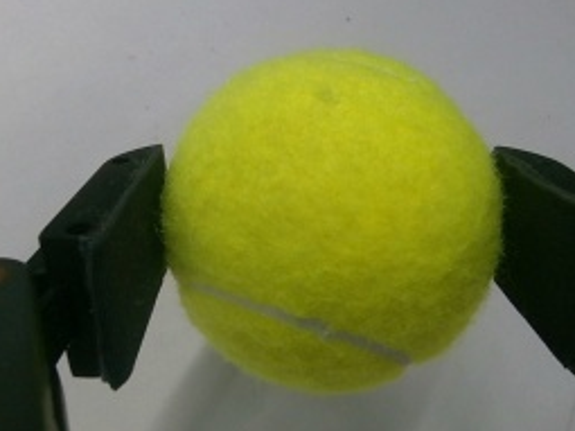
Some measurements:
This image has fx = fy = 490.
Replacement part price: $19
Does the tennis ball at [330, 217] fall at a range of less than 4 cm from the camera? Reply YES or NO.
NO
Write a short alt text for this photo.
Yellow tennis ball between black gripper jaws
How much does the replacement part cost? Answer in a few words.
$19
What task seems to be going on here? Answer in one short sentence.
A gripper seems to be grasping a ball between its two jaws.
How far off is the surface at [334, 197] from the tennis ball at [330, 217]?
0.4 cm
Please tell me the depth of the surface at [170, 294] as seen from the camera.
16.0 cm
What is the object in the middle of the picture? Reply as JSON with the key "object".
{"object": "tennis ball"}
